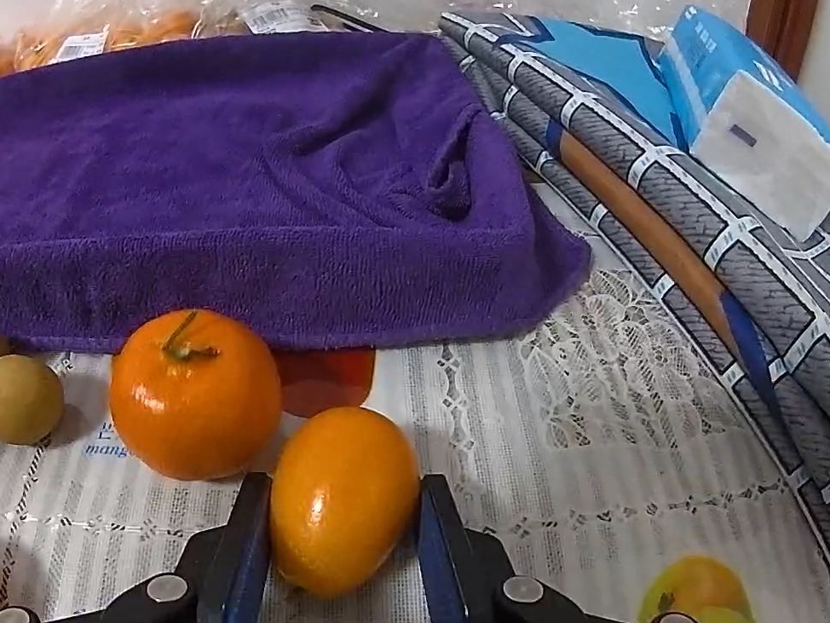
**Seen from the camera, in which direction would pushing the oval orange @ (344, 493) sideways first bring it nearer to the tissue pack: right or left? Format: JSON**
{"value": "right"}

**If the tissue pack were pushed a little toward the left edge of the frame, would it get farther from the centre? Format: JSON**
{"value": "no"}

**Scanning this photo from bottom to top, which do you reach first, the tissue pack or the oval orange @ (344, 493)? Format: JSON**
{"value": "the oval orange"}

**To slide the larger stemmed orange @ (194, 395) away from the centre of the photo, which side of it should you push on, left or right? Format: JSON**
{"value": "right"}

